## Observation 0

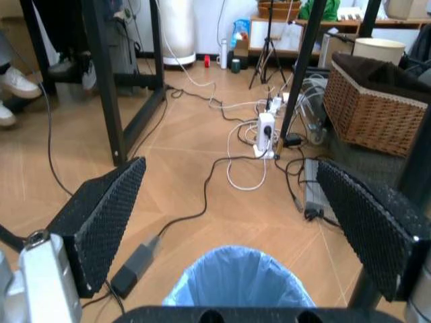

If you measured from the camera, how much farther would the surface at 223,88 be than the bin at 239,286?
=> roughly 4.5 feet
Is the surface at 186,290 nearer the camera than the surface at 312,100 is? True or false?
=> true
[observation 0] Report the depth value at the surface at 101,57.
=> roughly 2.8 feet
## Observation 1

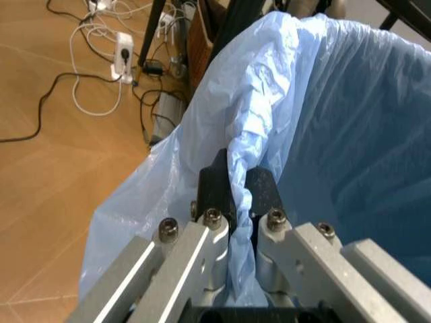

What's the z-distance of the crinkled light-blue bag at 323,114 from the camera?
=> roughly 0.6 feet
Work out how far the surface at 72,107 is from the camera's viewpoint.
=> roughly 2.8 feet
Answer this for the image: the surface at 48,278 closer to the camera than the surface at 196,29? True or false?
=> true
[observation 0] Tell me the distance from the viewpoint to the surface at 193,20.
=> roughly 6.9 feet
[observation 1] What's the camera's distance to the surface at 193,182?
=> roughly 0.5 feet
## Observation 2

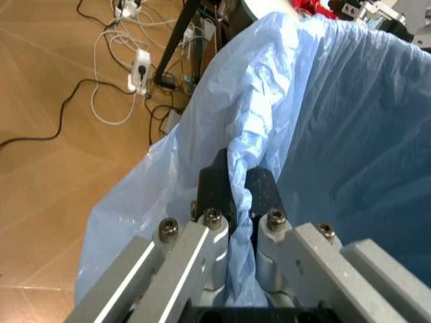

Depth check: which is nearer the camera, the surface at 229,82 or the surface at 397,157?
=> the surface at 229,82
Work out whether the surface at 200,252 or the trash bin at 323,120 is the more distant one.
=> the trash bin at 323,120
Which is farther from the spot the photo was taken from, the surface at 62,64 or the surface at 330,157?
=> the surface at 62,64
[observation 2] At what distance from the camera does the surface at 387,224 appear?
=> roughly 0.7 feet
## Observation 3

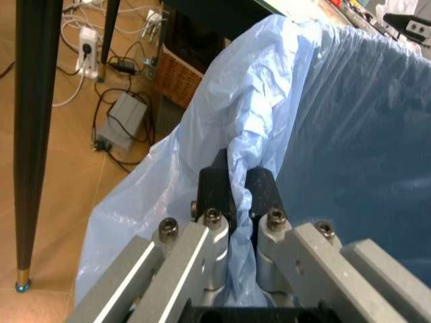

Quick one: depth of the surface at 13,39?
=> roughly 3.2 feet
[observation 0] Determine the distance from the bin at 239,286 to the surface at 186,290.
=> roughly 0.4 feet
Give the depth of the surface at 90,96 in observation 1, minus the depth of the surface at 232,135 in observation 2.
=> 2.7 feet
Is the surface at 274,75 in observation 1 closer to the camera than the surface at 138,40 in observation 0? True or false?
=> true
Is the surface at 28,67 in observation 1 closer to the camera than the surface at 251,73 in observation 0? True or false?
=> true
